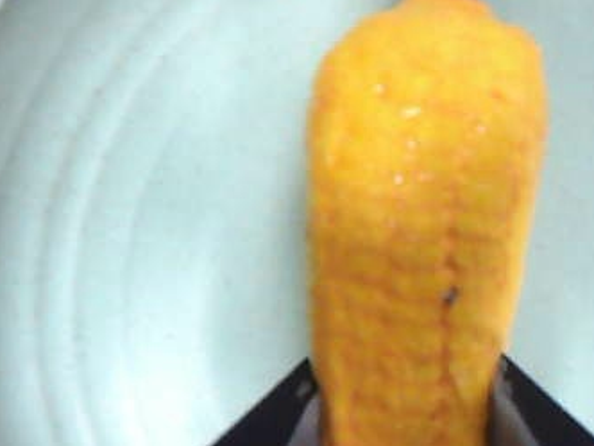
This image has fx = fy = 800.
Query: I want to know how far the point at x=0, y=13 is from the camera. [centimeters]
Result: 13.6 centimeters
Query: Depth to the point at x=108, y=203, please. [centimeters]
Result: 15.8 centimeters
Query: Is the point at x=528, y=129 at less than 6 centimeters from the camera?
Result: no
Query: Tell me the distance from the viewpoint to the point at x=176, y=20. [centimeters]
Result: 15.2 centimeters
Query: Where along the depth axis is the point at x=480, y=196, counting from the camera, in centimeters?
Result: 11.1 centimeters
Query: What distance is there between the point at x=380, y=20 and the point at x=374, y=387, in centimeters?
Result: 5.4 centimeters
